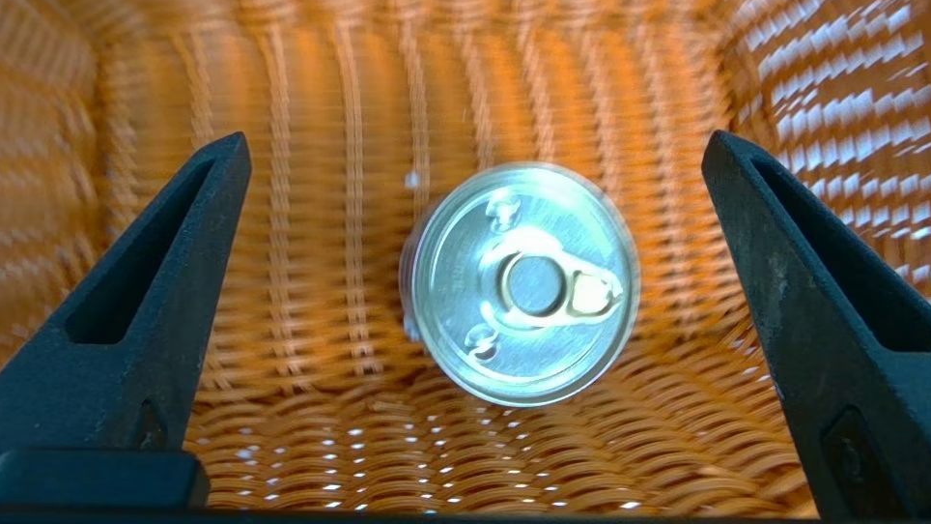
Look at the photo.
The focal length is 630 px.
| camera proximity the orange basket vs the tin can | tin can |
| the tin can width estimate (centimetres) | 7 |
